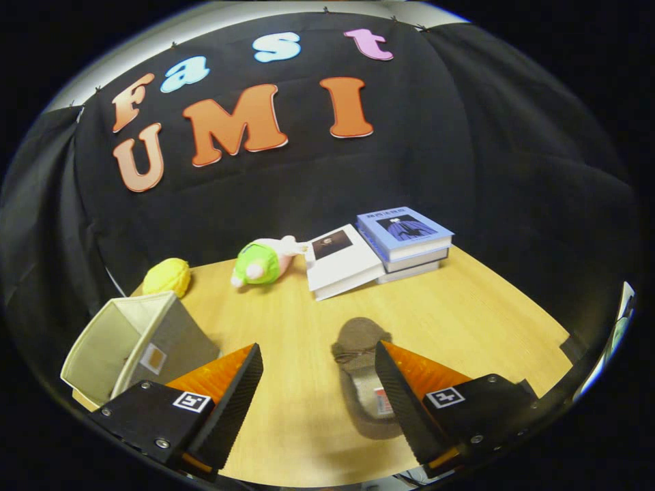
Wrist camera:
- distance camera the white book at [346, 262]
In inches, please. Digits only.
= 19.7
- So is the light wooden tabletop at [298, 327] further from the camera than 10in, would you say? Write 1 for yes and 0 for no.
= 1
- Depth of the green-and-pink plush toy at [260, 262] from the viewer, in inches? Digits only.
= 19.6
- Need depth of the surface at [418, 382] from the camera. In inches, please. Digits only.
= 3.2
